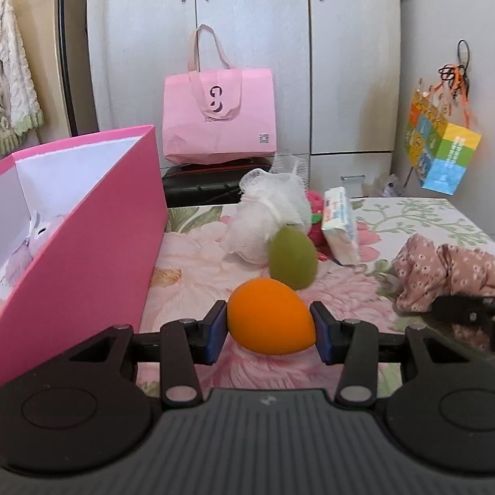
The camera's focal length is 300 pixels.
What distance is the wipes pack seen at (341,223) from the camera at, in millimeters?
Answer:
Approximately 242 mm.
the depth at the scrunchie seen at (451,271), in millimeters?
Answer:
Roughly 179 mm from the viewpoint.
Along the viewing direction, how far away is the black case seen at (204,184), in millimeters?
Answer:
The black case seen at (204,184) sits about 780 mm away.
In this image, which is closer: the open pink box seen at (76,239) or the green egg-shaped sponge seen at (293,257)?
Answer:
Closer: the open pink box
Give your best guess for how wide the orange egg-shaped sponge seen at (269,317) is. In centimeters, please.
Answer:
It's about 3.9 cm across.
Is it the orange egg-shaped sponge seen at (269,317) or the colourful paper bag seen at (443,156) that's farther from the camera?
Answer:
Probably the colourful paper bag.
